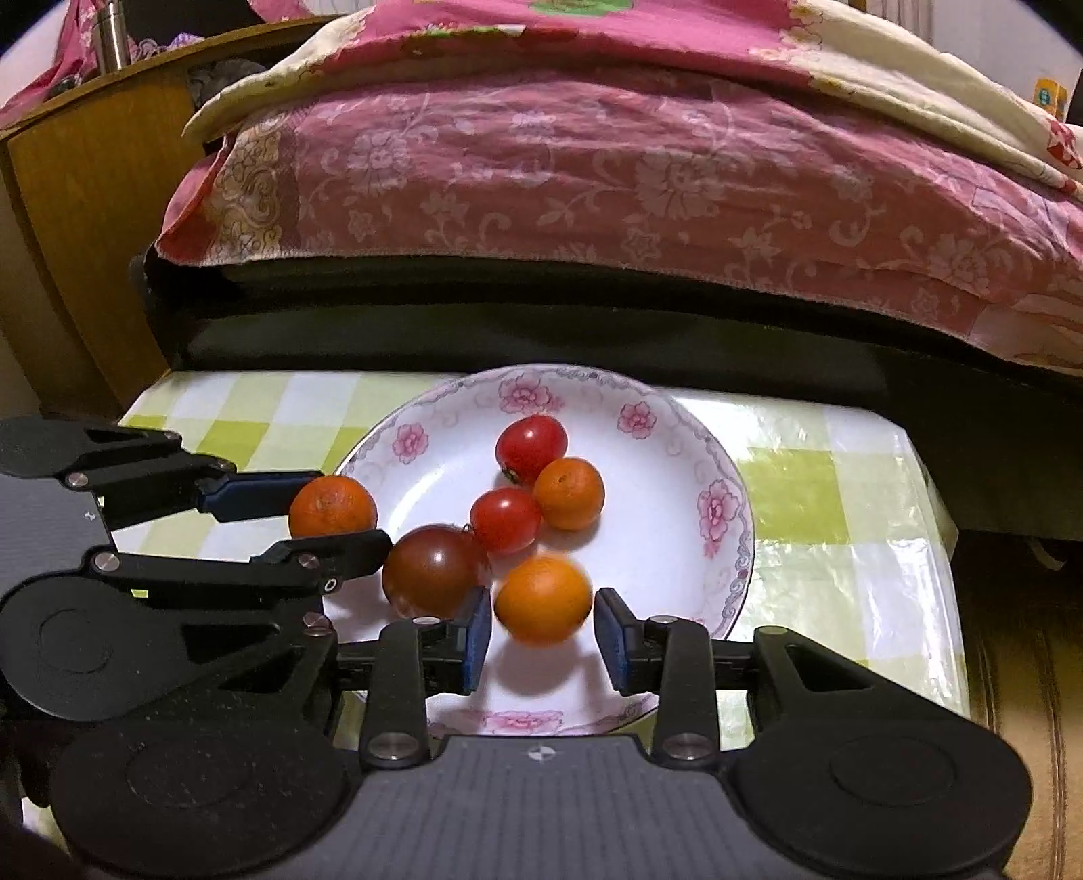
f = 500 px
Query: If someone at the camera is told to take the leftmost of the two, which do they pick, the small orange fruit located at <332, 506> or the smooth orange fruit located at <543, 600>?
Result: The small orange fruit.
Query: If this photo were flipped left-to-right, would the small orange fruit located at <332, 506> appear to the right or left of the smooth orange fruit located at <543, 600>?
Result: Right.
